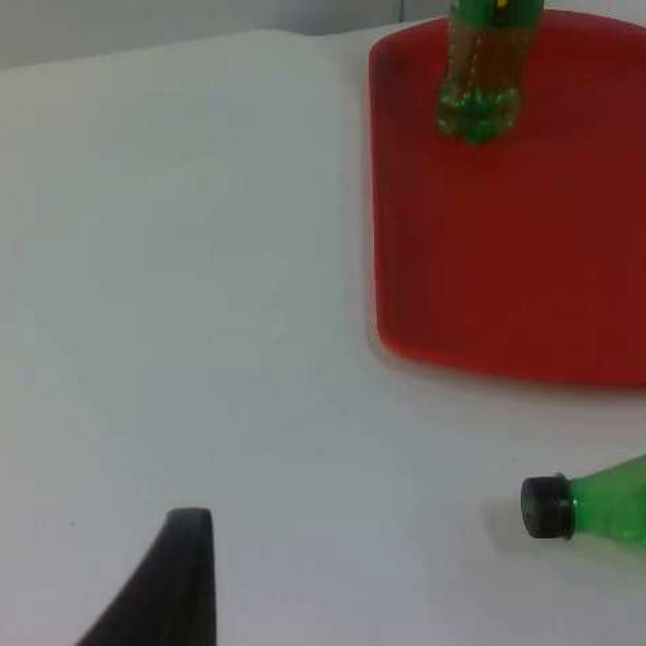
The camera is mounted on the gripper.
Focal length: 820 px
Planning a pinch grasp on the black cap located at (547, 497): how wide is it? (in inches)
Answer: Best guess: 1.0 in.
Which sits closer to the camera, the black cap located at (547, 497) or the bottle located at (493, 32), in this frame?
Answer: The closer one is the black cap.
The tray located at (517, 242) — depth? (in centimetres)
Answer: 55.3 cm or so.
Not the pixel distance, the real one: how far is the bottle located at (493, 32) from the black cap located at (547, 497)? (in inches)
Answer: Around 12.6 in.
